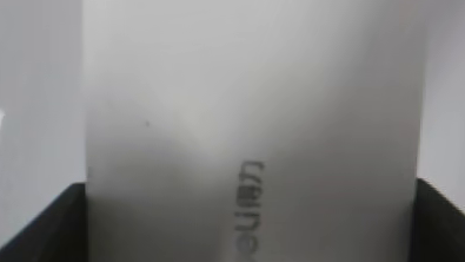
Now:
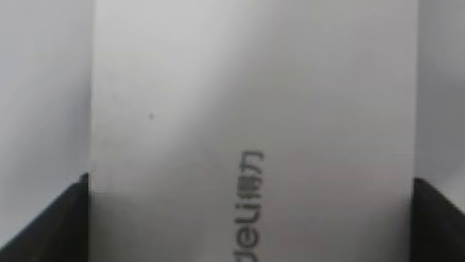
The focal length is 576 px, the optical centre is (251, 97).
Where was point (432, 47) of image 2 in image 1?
out of view
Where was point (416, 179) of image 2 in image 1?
on the gripper
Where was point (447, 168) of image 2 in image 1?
out of view
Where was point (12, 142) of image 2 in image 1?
out of view
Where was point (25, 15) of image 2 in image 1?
out of view
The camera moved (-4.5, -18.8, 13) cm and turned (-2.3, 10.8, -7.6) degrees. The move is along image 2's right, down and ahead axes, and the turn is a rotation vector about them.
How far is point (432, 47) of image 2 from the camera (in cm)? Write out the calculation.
Match in image 1: out of view, so can't triangulate
Depth by eye ≈ 13.9 cm
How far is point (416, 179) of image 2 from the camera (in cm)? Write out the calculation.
Match in image 1: it moves with the camera, so can't triangulate
Depth by eye ≈ 11.6 cm
